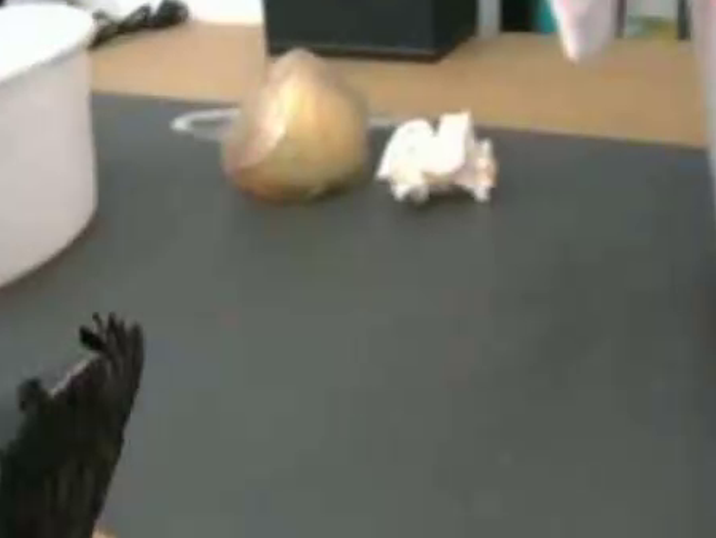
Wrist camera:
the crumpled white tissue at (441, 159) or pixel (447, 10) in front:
crumpled white tissue at (441, 159)
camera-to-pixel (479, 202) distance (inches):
19.1
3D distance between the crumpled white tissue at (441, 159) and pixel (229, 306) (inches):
5.9
